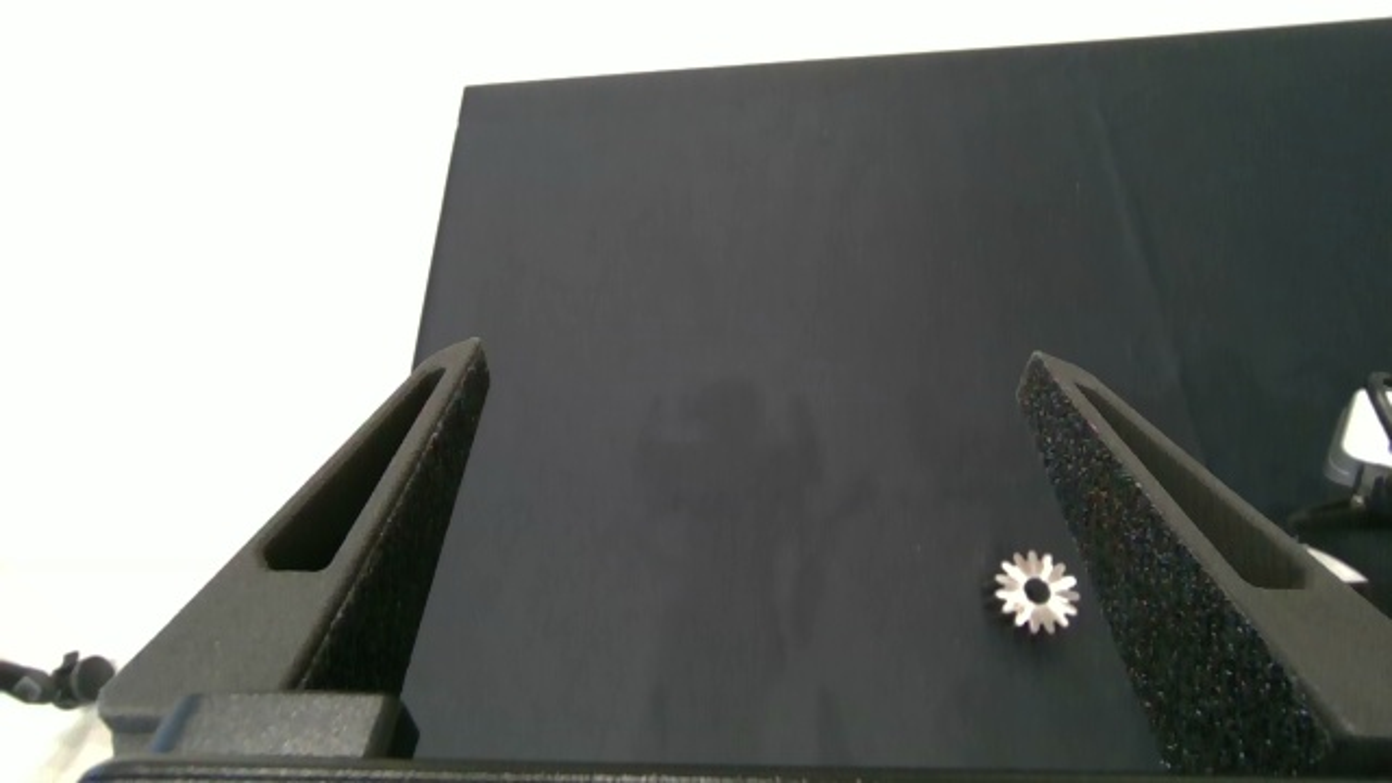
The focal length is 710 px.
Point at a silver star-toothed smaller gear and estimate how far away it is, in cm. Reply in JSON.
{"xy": [1036, 594], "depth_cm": 46.0}
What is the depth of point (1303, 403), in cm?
50.9
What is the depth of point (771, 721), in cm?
44.5
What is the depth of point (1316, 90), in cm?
63.6
